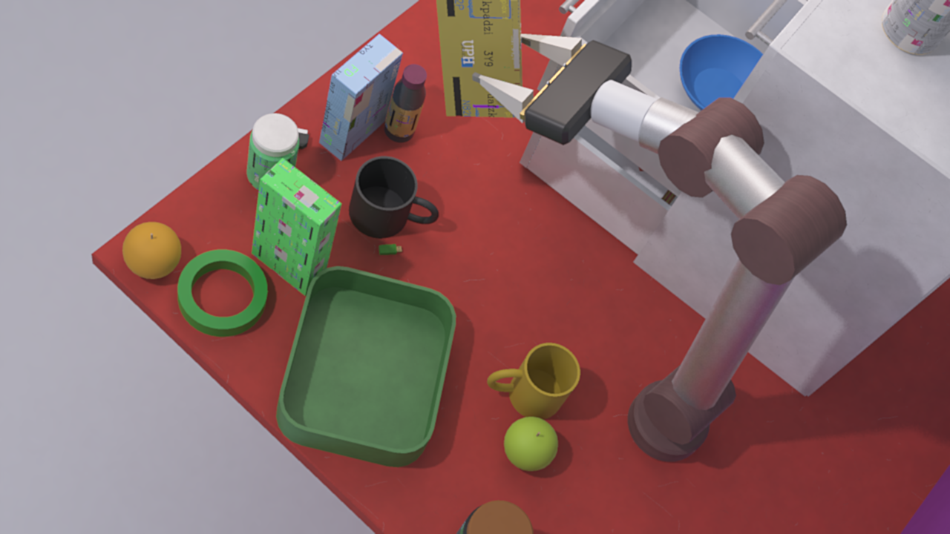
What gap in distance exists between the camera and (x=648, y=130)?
138.1 cm

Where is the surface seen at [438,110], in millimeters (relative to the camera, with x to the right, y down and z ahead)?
(-50, -214, 1805)

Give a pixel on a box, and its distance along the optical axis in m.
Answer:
[360,96], 1.620 m

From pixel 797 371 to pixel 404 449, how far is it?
0.53m

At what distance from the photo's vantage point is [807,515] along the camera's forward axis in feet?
5.40

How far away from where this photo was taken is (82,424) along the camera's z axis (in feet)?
7.50

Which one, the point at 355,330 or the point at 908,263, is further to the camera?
the point at 355,330

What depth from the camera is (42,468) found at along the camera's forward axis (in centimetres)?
223.7

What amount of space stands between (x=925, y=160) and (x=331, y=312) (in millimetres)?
723

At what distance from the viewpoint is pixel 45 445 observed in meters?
2.26

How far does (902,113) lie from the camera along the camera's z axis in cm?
133.8

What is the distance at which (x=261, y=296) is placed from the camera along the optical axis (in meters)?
1.60

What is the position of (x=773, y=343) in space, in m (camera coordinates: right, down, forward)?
(0.382, 0.097, 1.685)

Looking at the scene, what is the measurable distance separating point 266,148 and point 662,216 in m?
0.50

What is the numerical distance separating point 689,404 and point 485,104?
42.3cm

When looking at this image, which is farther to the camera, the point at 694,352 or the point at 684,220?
the point at 684,220

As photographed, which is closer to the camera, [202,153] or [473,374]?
[473,374]

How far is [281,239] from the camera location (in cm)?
156.8
